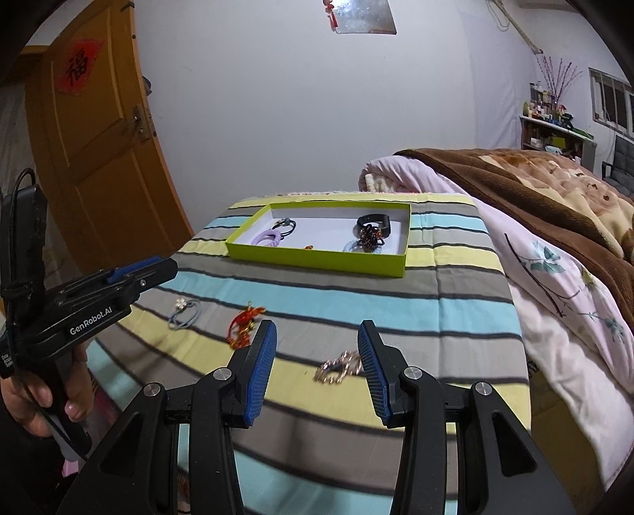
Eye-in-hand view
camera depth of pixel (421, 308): 24.7cm
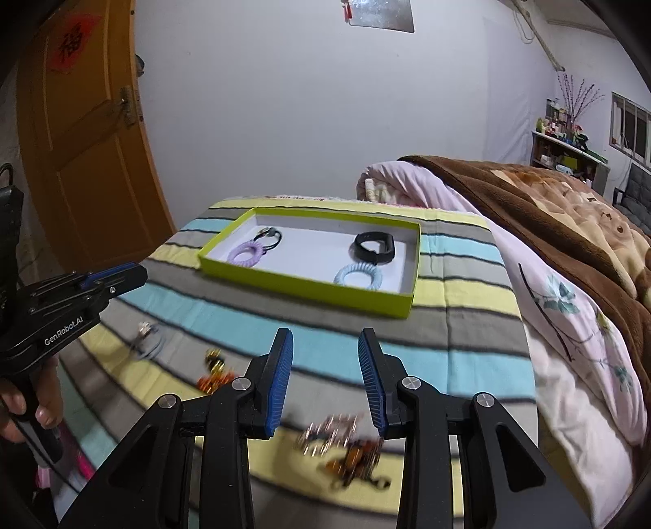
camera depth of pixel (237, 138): 111.6cm
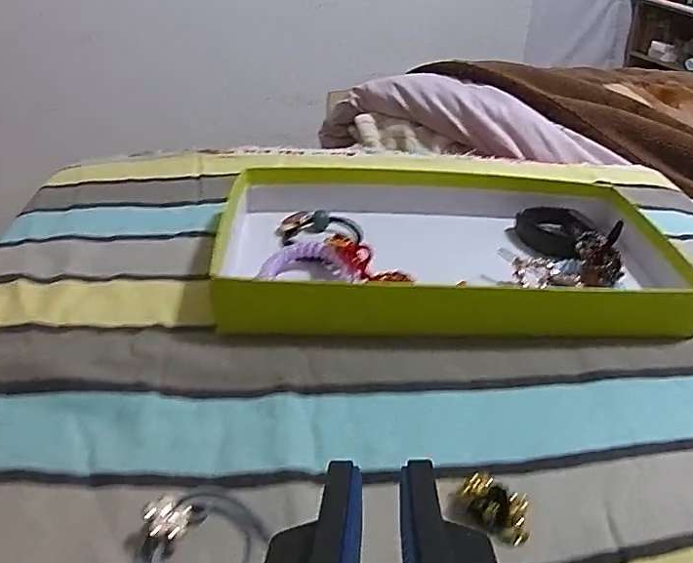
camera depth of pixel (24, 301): 31.8cm
